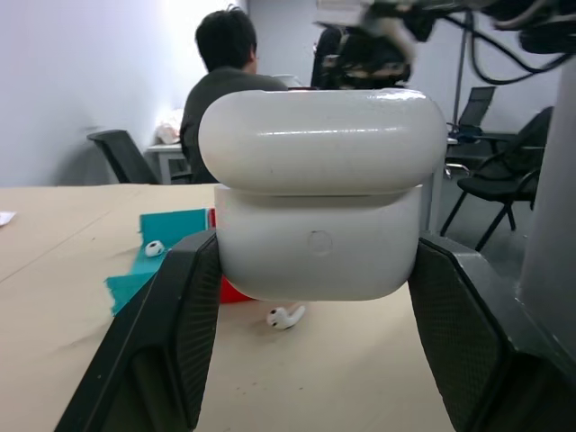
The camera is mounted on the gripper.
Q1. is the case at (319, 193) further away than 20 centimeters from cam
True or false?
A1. False

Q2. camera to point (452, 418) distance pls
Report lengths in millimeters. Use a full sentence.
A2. Point (452, 418) lies at roughly 70 millimeters from the camera.

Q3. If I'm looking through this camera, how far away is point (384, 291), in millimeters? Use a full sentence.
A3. The range from the camera to point (384, 291) is 84 millimeters.

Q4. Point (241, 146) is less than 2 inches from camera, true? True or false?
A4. False

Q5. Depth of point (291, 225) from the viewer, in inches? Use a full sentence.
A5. Measured from the camera, point (291, 225) is 3.2 inches away.

